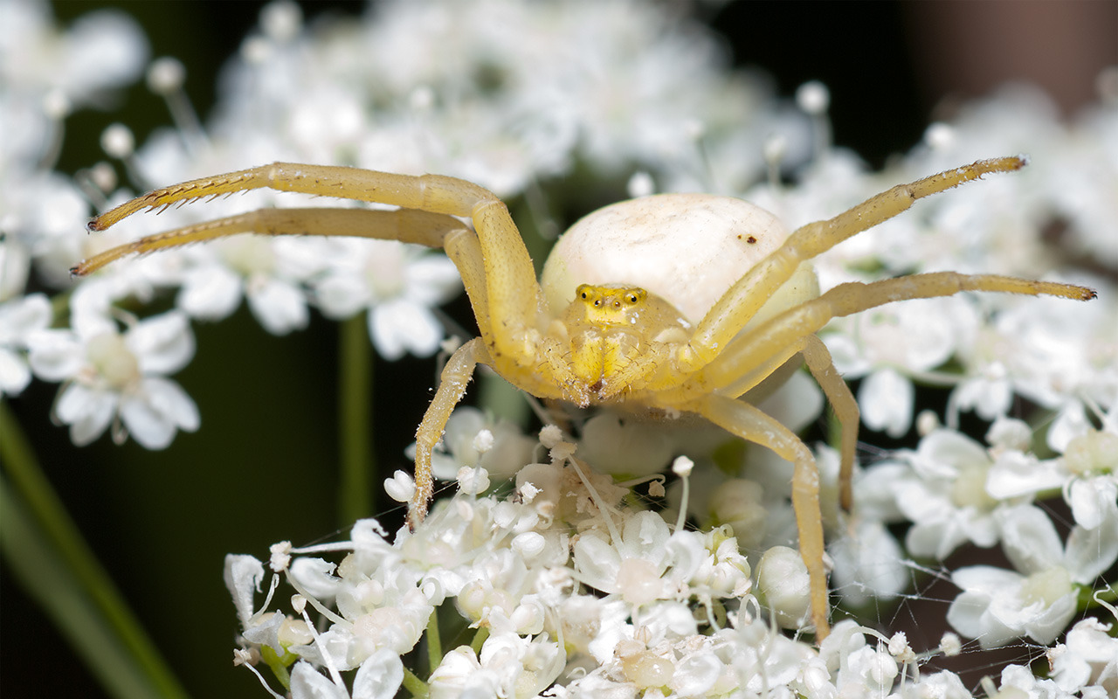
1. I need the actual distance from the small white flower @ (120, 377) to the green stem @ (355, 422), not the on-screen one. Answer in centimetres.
about 0.7 centimetres
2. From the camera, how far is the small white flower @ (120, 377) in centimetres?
about 4.0 centimetres
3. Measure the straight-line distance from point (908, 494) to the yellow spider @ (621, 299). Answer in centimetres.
about 0.9 centimetres
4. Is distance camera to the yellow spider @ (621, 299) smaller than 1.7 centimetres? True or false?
false
